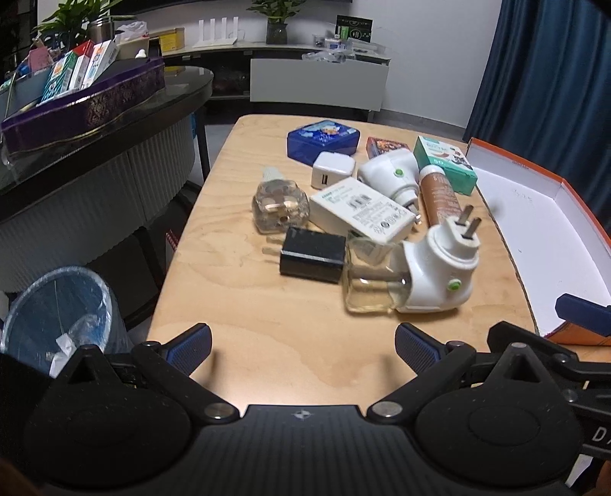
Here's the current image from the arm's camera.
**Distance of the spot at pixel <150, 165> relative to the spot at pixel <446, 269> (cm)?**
I get 50.4 cm.

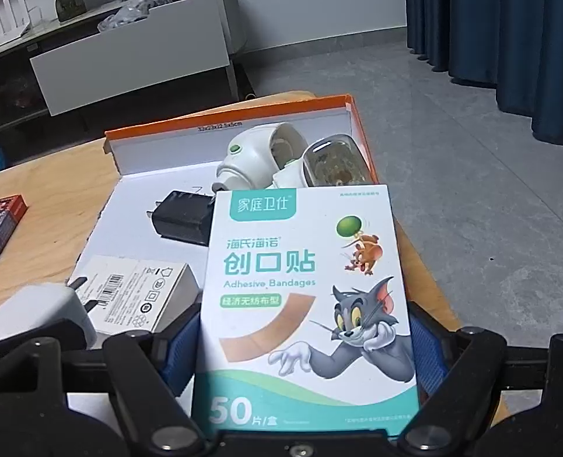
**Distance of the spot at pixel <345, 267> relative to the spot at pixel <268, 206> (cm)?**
I get 3.7 cm.

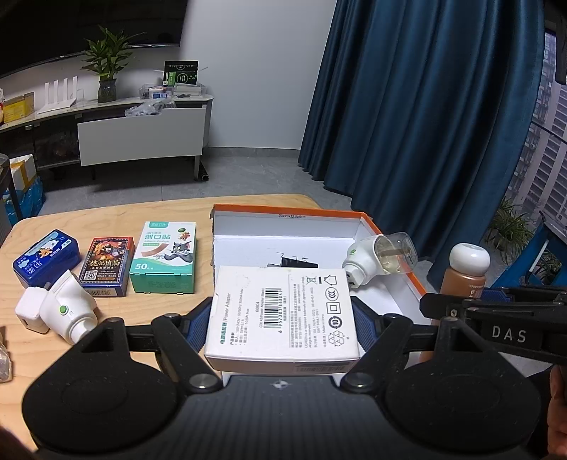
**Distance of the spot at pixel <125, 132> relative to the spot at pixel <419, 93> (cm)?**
I get 130.2 cm.

